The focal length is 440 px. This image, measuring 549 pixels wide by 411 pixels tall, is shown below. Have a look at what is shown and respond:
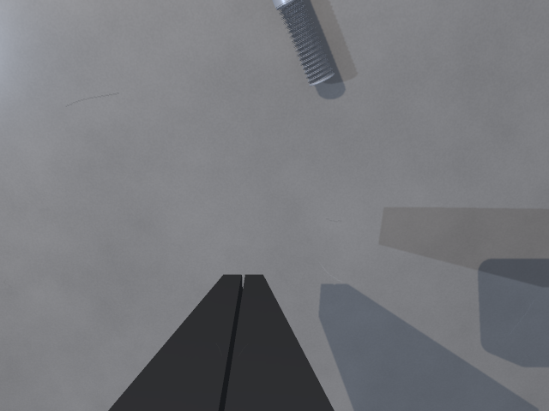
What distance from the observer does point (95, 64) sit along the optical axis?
0.159 metres

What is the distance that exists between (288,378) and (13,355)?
182 millimetres

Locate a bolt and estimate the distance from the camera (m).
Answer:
(304, 41), 0.145 m

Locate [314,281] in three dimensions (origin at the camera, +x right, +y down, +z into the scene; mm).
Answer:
(18, 33, 192)

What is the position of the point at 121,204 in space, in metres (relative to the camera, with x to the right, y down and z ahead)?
(-0.063, -0.001, 0.179)

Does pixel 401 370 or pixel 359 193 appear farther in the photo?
pixel 401 370

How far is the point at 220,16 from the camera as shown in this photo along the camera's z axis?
153 mm

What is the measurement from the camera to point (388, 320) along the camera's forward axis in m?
0.199

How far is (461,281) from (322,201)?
0.072 metres

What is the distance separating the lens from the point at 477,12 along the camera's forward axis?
0.499 feet

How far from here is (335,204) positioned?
178mm

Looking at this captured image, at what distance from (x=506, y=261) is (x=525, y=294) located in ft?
0.067

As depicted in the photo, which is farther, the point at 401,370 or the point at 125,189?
the point at 401,370

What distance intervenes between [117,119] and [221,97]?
0.134 ft

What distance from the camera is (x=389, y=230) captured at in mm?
183

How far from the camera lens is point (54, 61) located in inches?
6.26

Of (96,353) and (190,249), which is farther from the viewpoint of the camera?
(96,353)

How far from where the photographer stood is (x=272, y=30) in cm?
15.5
